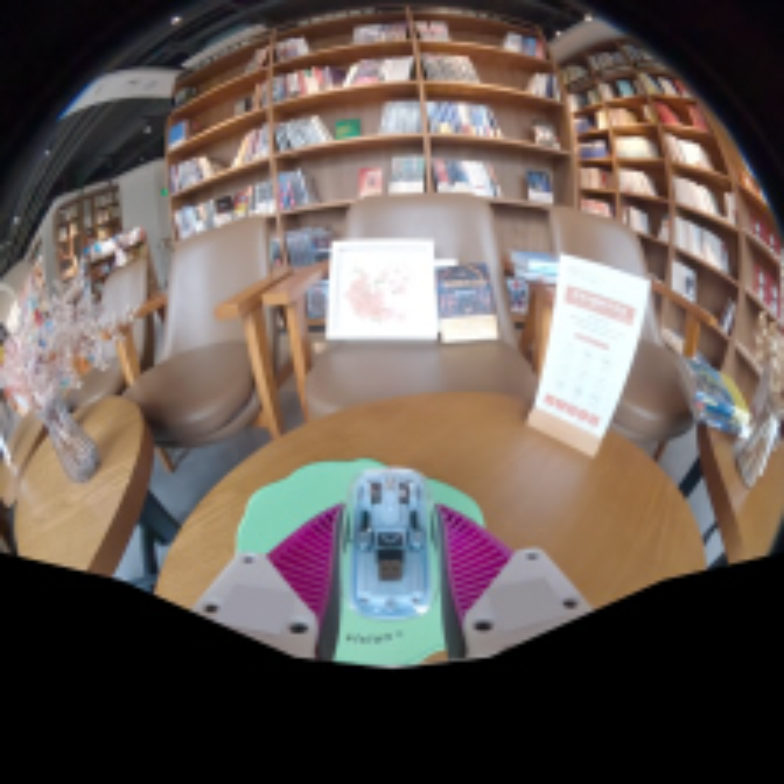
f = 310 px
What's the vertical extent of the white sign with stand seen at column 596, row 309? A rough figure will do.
21 centimetres
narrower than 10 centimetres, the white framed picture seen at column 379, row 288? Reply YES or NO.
NO
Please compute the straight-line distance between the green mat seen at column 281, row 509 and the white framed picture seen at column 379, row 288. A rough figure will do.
67 centimetres
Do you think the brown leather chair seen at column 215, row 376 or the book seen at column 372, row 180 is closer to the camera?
The brown leather chair
